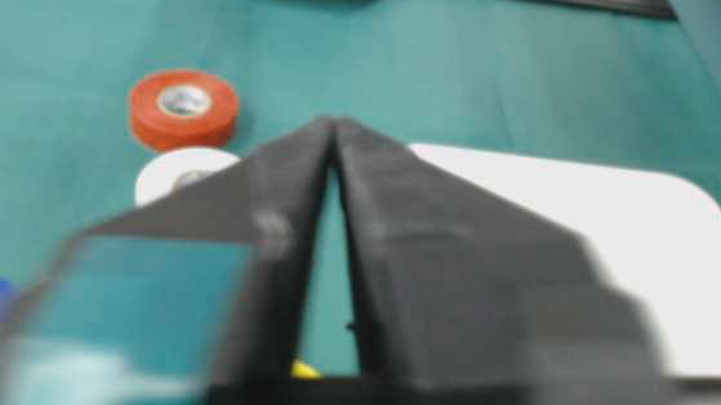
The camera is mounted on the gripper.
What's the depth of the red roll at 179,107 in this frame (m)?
Close to 0.580m.

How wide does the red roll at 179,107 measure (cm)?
Approximately 7.1cm.

